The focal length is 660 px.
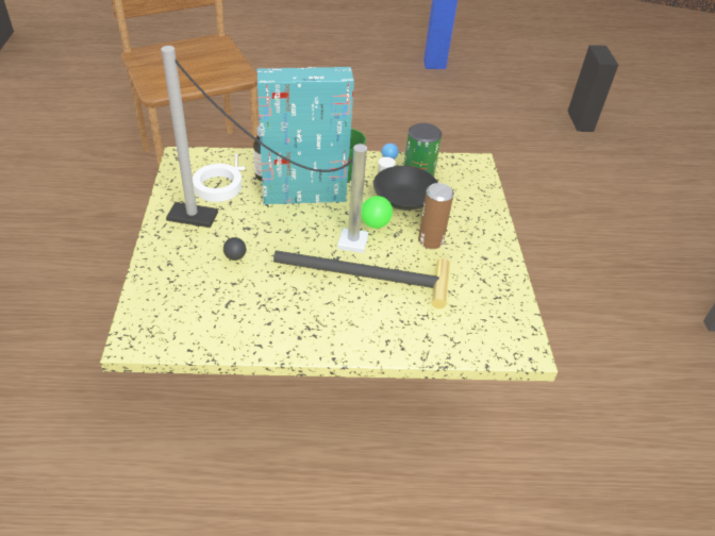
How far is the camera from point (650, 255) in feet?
8.35

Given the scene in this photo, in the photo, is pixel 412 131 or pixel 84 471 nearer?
pixel 412 131

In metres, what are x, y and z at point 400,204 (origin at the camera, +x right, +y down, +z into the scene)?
(0.089, -0.133, 1.388)

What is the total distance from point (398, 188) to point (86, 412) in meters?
1.15

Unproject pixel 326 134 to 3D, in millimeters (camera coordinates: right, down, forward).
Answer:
(-63, -267, 1316)

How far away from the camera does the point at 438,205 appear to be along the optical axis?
49.95 inches

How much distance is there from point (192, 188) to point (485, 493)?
1143 mm

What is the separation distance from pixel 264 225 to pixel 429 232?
13.44 inches

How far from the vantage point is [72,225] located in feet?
8.09

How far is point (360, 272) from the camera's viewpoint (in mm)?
1269

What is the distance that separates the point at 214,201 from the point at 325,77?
374 mm

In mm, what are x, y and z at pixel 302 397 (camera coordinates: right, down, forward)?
(-166, 391, 1992)

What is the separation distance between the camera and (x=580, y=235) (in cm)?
260.3

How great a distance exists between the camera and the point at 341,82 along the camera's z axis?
1.24 m

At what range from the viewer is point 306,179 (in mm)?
1388

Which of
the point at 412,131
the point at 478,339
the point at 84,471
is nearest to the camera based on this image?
the point at 478,339

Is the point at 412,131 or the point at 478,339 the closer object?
the point at 478,339

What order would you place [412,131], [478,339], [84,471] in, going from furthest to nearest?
[84,471]
[412,131]
[478,339]

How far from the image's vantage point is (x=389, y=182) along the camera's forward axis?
58.34 inches

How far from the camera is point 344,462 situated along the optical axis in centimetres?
185.0

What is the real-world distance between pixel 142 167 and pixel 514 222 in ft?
5.08

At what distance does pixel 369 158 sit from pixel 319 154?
0.24 meters
